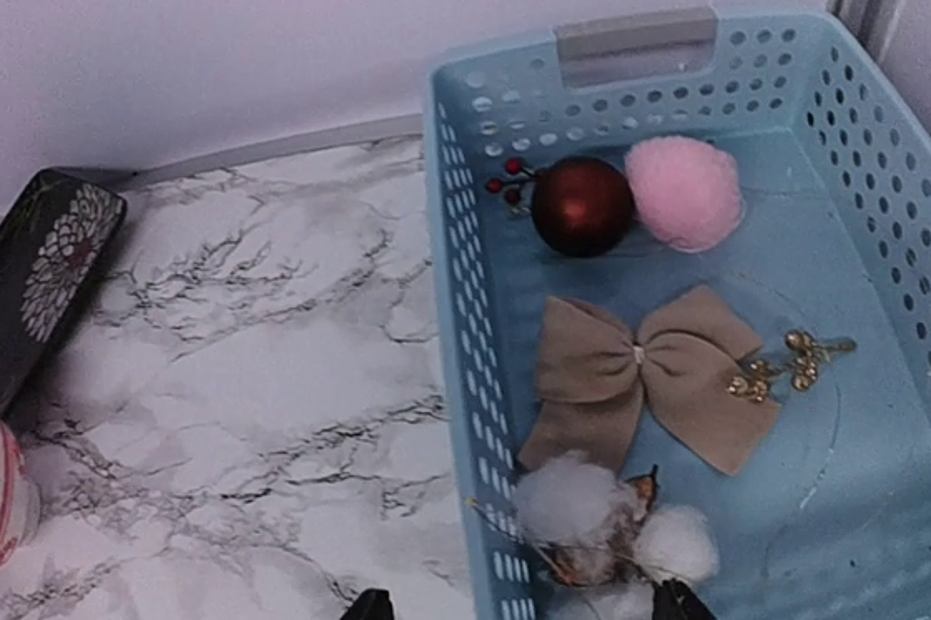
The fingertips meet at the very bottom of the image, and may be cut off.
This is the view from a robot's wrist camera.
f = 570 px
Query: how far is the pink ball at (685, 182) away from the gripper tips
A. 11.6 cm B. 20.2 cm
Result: B. 20.2 cm
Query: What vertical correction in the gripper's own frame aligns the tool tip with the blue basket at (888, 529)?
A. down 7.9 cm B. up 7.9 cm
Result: A. down 7.9 cm
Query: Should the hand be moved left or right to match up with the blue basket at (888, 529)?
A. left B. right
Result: B. right
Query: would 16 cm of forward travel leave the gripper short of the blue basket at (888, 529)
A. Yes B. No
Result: B. No
